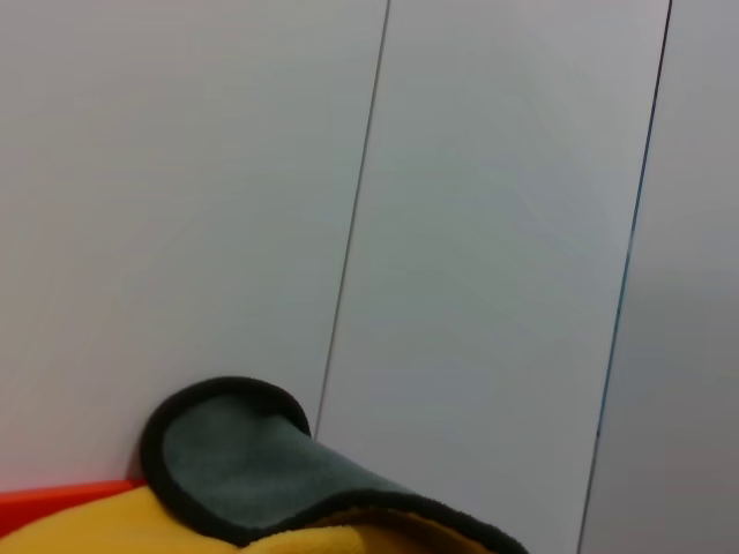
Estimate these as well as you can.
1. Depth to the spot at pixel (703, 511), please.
The spot at pixel (703, 511) sits about 25.2in away.
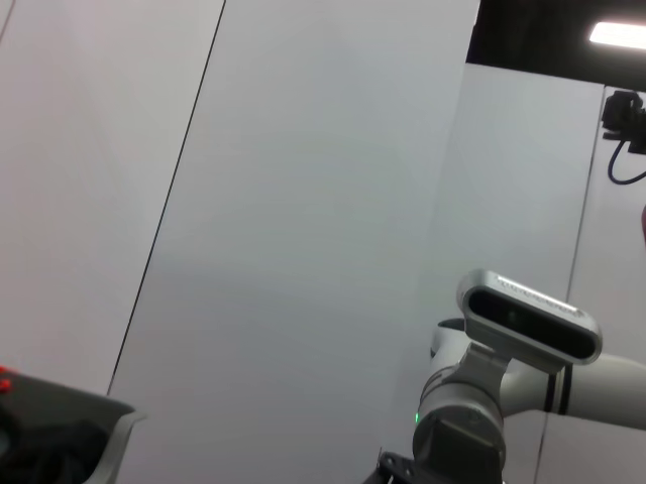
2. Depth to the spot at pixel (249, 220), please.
The spot at pixel (249, 220) sits about 36.4in away.
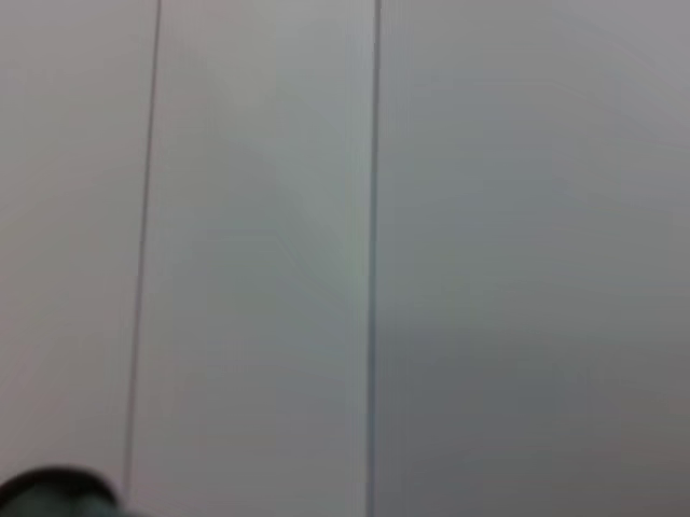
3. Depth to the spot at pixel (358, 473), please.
The spot at pixel (358, 473) sits about 29.6in away.
